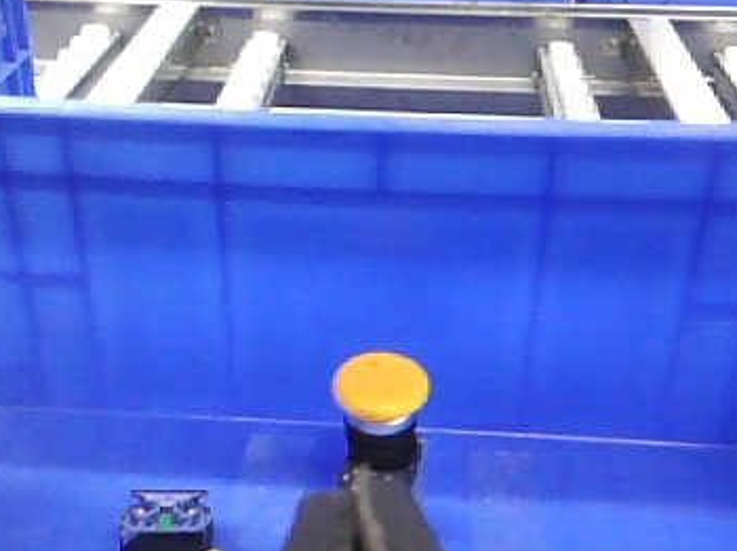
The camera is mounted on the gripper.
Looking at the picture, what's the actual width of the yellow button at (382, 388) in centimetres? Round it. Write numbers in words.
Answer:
four centimetres
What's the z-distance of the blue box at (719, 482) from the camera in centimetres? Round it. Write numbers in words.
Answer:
forty-five centimetres
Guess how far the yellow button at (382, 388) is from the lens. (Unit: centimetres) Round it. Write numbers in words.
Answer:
forty centimetres
